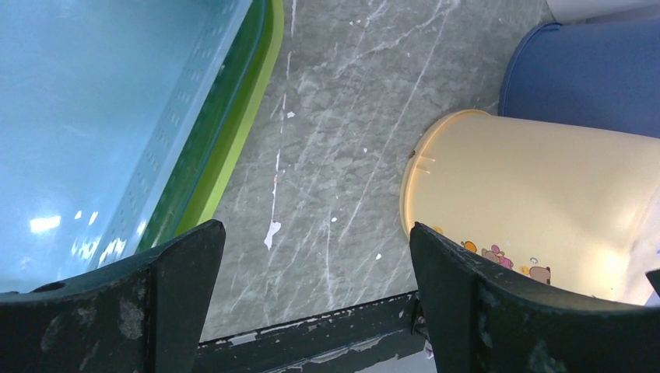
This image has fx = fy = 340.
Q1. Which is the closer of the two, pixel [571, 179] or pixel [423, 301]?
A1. Pixel [423, 301].

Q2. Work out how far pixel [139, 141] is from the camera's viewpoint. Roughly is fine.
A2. Roughly 248 mm.

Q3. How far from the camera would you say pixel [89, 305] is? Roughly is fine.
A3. Roughly 66 mm.

